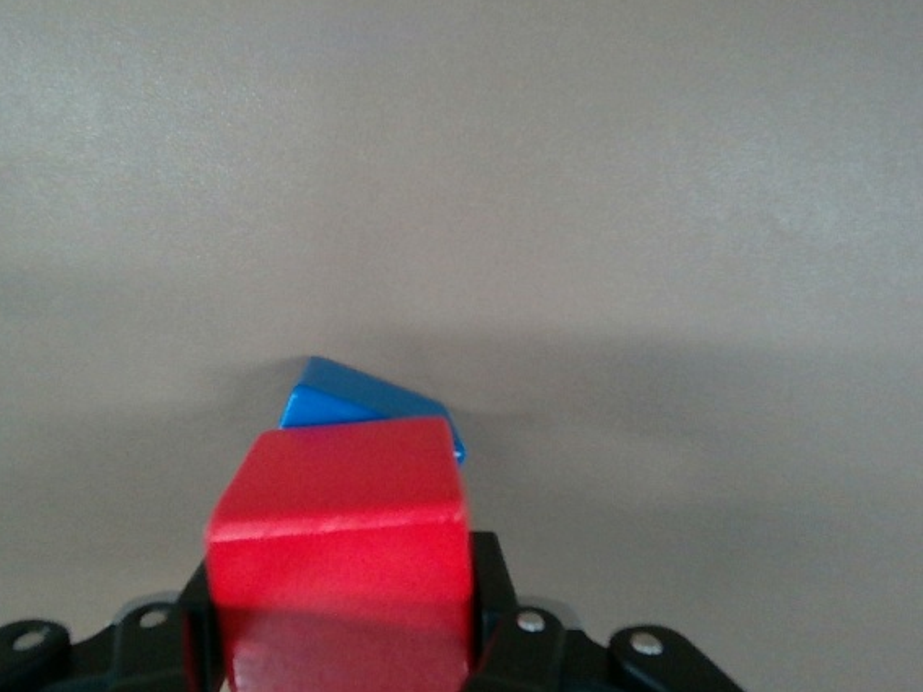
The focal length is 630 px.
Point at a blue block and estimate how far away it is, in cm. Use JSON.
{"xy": [331, 391], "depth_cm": 17.9}
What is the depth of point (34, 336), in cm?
20.9
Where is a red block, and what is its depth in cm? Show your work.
Pixel: (339, 552)
Edge pixels: (209, 571), (471, 571)
Span in the image = 471 - 209 = 262 px
Real span: about 5.0 cm
Distance = focal length * real span / span in the image = 630 * 5.0 / 262 = 12.0 cm
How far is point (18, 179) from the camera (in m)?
0.202
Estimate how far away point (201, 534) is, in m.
0.222
